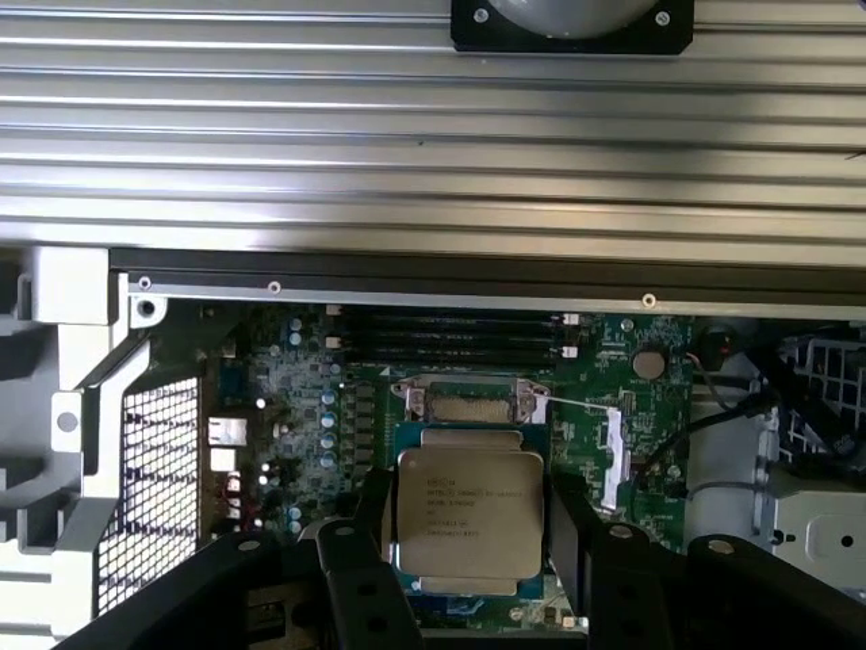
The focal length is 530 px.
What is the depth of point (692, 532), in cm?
36.1
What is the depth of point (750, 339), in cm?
35.2
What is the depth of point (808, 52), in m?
0.352
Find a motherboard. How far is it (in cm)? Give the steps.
Location: (347, 389)
Opposite edges: (238, 461), (684, 477)
Apparent size = sqrt((684 - 238)^2 + (477 - 461)^2) = 446 px
Physical size ≈ 29.0 cm
Distance from the camera = focal length * physical size / apparent size = 530 * 29.0 / 446 = 34.5 cm
